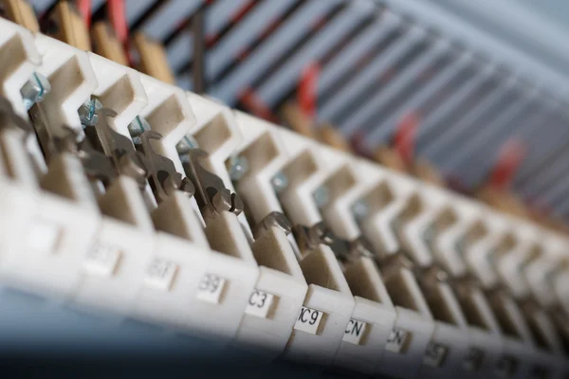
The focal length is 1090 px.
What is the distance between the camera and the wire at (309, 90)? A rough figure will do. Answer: About 23 cm.
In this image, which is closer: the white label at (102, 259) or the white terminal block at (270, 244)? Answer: The white label is closest.
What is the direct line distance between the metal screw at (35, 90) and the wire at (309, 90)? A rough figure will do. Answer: About 8 cm.
